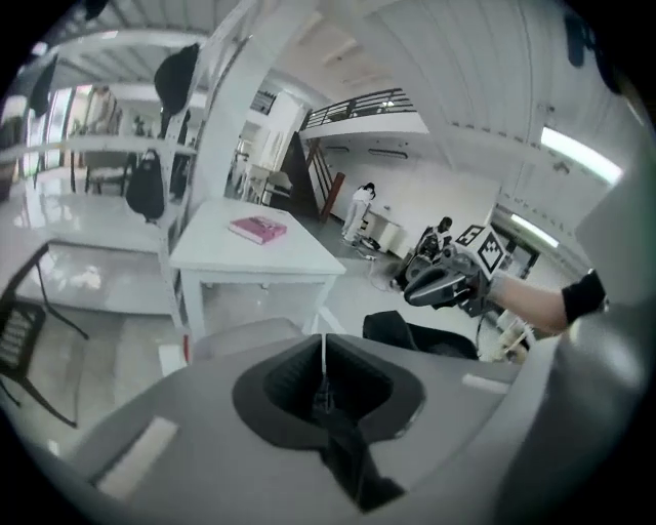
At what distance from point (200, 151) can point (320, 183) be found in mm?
3902

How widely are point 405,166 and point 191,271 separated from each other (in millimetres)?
4522

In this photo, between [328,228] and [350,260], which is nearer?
[350,260]

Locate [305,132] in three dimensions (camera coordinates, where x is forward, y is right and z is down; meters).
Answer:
(5.137, -0.689, -5.079)

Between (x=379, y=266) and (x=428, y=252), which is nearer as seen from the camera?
(x=428, y=252)

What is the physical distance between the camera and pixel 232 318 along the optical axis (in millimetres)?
1045

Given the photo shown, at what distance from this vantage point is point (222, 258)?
1.305ft

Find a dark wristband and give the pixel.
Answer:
(584, 296)

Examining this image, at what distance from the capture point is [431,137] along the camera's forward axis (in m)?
1.881

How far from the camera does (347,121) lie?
3.347m

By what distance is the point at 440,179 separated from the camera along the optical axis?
274.0 centimetres

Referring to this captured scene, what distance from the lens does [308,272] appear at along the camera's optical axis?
555 mm

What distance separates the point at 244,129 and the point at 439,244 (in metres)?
7.039

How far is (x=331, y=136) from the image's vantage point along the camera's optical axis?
4250 millimetres

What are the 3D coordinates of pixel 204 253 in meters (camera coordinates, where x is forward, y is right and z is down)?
(0.379, -0.340, -0.016)

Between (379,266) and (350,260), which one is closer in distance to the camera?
(350,260)

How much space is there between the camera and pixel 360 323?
1623mm

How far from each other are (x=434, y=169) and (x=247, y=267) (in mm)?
4216
